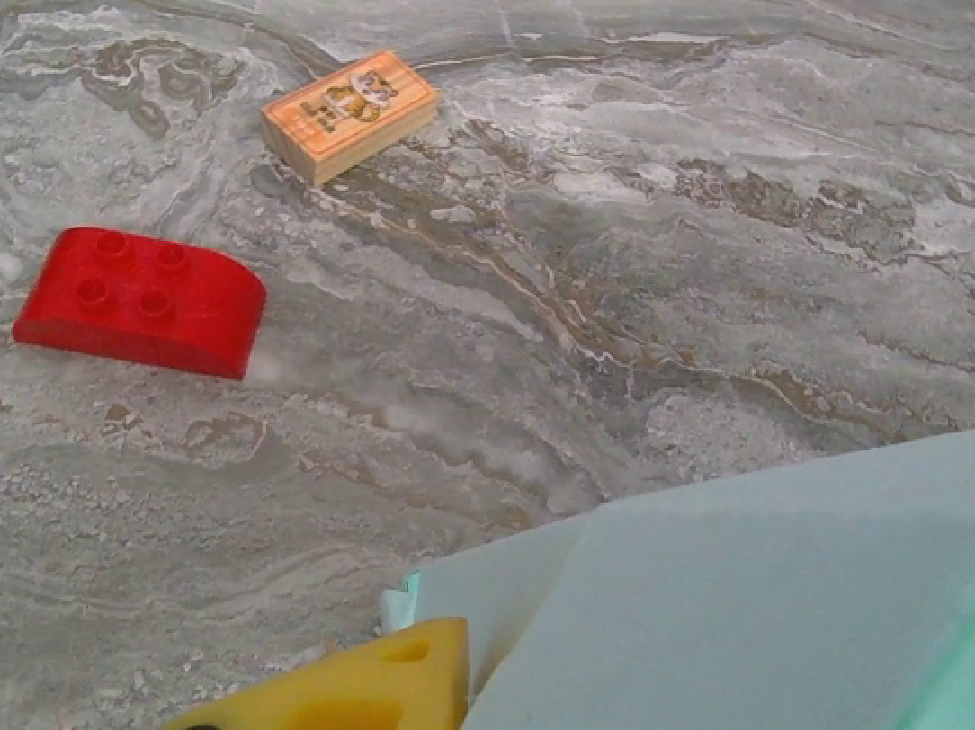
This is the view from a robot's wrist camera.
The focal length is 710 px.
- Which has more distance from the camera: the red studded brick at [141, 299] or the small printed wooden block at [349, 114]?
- The small printed wooden block.
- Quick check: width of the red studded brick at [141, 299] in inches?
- 1.4 inches.
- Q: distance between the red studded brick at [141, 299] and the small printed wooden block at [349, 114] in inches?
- 4.1 inches.
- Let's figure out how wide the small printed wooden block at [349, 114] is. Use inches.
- 1.3 inches.
